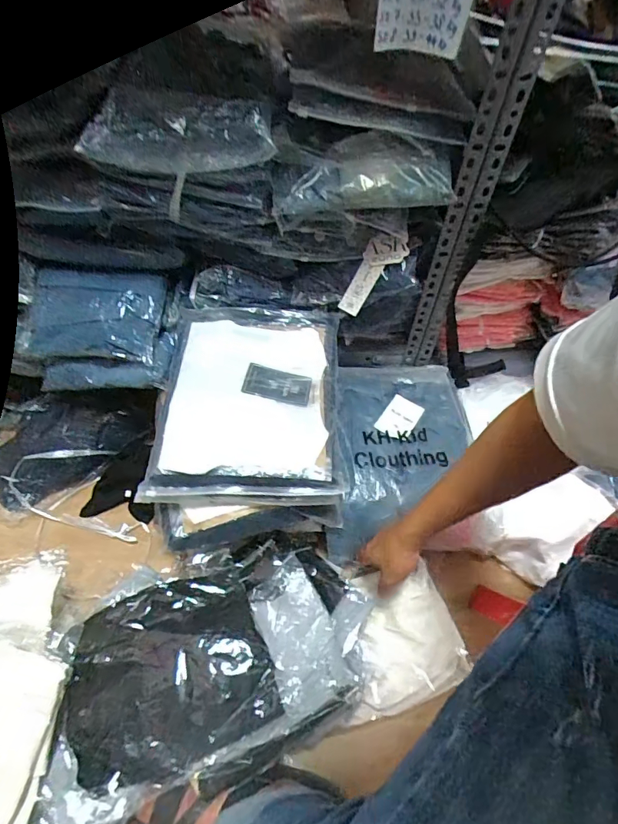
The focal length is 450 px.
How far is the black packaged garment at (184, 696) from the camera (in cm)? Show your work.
Edge pixels: (61, 728), (268, 652)
Actual span ~ 27.1 cm
Span in the image = sqrt((268 - 61)**2 + (728 - 652)**2) = 221 px
Distance from the camera = focal length * actual span / span in the image = 450 * 27.1 / 221 = 55.2 cm
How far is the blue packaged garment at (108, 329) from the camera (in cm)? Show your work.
Edge pixels: (26, 343), (171, 343)
Actual span ~ 23.0 cm
Span in the image = 171 - 26 = 145 px
Distance from the camera = focal length * actual span / span in the image = 450 * 23.0 / 145 = 71.4 cm
